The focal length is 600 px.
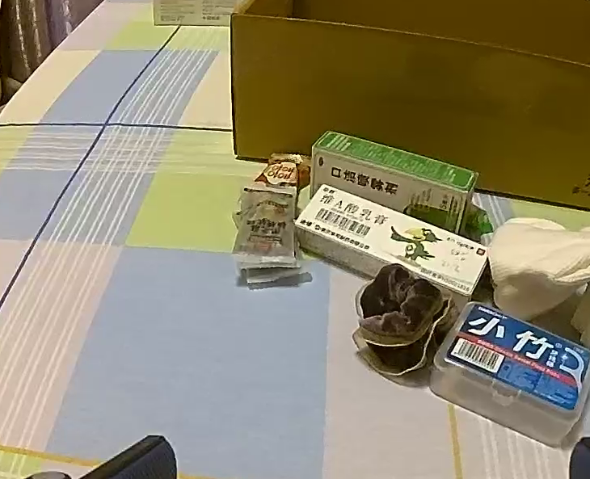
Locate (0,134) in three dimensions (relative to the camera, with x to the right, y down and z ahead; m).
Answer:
(-0.299, -0.110, 0.552)

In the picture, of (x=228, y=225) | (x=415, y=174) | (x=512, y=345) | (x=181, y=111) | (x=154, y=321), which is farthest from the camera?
(x=181, y=111)

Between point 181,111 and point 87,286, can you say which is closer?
point 87,286

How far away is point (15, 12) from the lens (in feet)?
5.40

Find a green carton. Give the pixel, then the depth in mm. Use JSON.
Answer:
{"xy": [390, 175], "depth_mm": 409}

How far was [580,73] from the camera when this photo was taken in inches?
15.62

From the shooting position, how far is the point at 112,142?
21.18 inches

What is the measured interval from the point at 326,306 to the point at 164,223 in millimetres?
146

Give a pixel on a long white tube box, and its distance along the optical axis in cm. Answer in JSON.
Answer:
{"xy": [390, 234], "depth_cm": 39.0}

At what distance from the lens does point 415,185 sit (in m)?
0.40

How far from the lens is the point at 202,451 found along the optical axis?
297 millimetres

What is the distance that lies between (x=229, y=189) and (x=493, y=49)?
22.9 cm

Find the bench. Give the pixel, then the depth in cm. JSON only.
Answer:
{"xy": [11, 300], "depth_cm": 37.9}

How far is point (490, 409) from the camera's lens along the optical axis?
1.007ft

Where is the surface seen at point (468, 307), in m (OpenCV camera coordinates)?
(0.101, 0.039, 0.340)

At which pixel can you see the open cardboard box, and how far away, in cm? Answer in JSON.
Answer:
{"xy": [438, 98], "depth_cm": 43.9}

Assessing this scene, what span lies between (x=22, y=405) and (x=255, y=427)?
138 millimetres

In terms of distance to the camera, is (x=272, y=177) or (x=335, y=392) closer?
(x=335, y=392)

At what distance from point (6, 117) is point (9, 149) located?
2.74 inches

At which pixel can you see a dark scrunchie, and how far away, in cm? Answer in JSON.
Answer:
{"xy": [398, 319], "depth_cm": 31.9}

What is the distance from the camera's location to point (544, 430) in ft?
0.96

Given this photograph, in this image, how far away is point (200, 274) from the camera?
0.40 meters
